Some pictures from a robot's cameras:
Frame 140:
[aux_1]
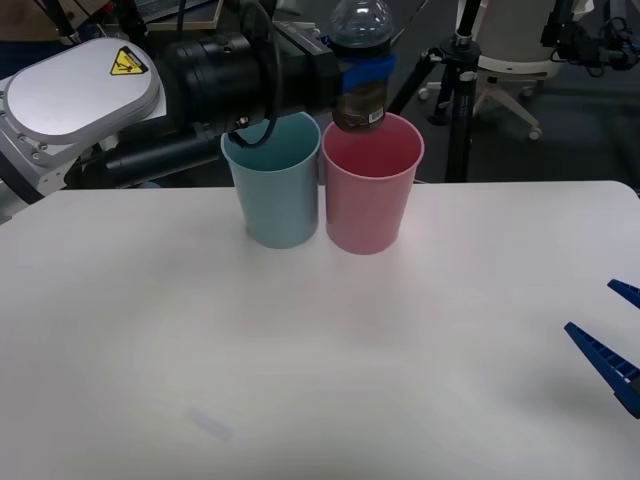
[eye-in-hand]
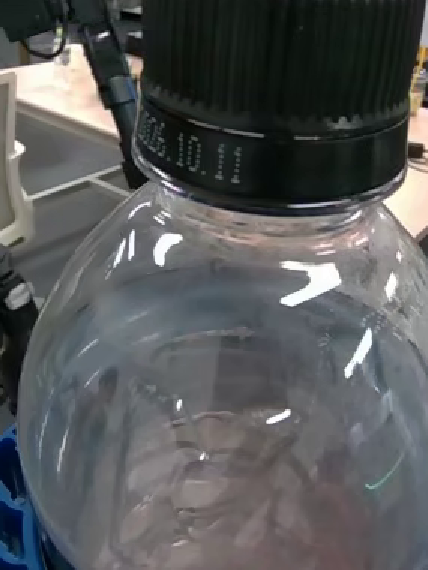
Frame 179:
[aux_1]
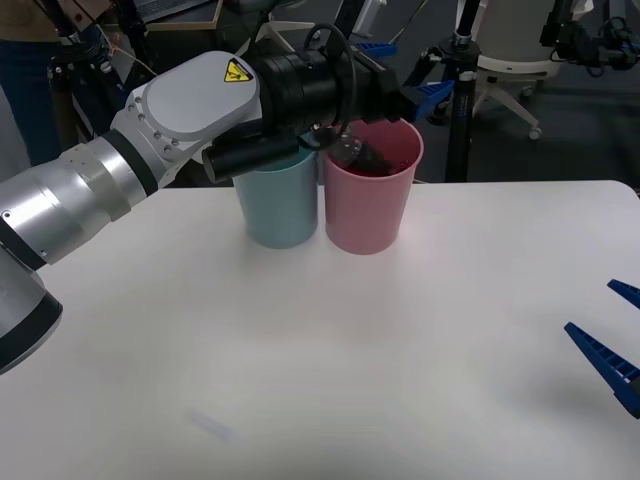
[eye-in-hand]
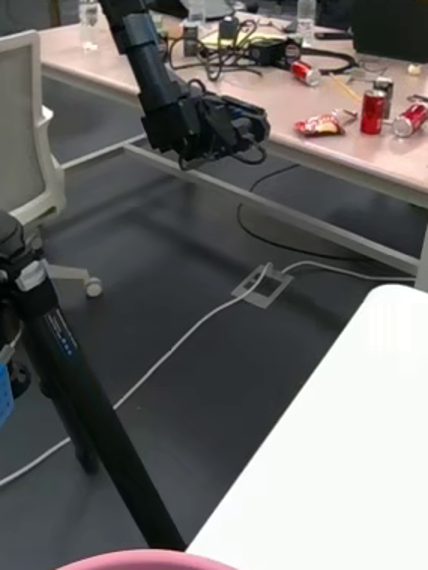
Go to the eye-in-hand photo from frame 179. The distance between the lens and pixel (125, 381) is 1.79 m.
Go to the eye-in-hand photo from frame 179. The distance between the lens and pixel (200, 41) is 1.99 m.
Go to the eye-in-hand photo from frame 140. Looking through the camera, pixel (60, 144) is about 3.78 m away.
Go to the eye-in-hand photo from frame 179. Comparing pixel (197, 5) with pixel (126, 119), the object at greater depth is pixel (126, 119).
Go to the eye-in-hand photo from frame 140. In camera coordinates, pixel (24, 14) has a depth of 0.55 m.
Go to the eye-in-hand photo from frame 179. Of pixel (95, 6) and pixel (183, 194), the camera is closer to pixel (95, 6).
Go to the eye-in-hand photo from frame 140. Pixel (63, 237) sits 2.70 m from the camera.
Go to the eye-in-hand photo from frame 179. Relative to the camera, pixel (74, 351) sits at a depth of 0.66 m.
